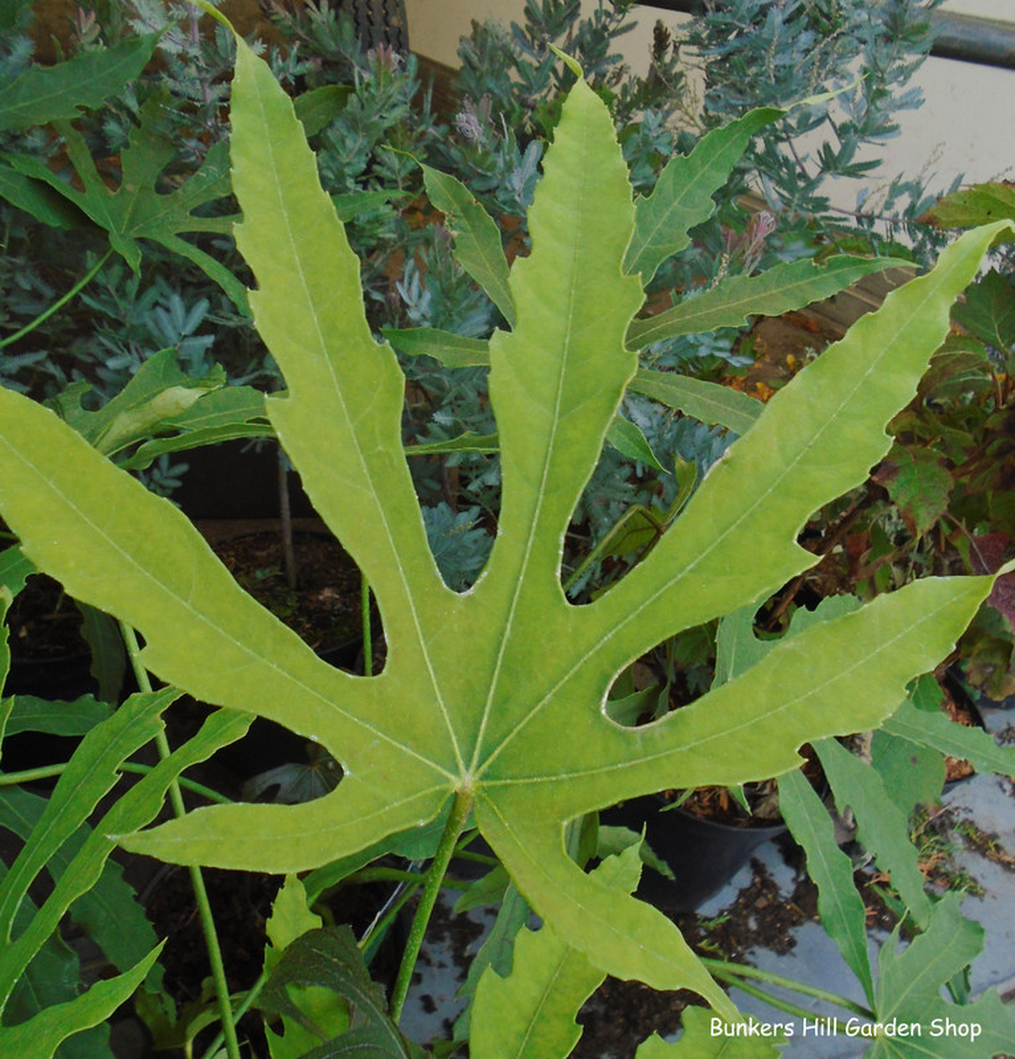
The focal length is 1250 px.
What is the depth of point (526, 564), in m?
0.442
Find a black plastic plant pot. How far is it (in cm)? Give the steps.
Pixel: (688, 851)
Endpoints: (602, 821), (785, 833)
Apparent size = sqrt((785 - 602)**2 + (833 - 821)**2) = 183 px
Physical size ~ 13.4 cm
Depth = focal length * physical size / apparent size = 1250 * 13.4 / 183 = 91.5 cm
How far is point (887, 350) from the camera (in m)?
0.417
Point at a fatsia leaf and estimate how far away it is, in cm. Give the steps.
Pixel: (757, 295)
Endpoints: (627, 335), (905, 261)
Apparent size = sqrt((905 - 627)**2 + (335 - 261)**2) = 288 px
Physical size ~ 16.0 cm
Depth = focal length * physical size / apparent size = 1250 * 16.0 / 288 = 69.4 cm
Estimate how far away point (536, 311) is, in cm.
42.5
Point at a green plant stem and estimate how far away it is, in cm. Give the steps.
Pixel: (429, 895)
Endpoints: (392, 1017), (466, 789)
Apparent size = sqrt((466 - 392)**2 + (1017 - 789)**2) = 240 px
Physical size ~ 8.8 cm
Depth = focal length * physical size / apparent size = 1250 * 8.8 / 240 = 45.8 cm
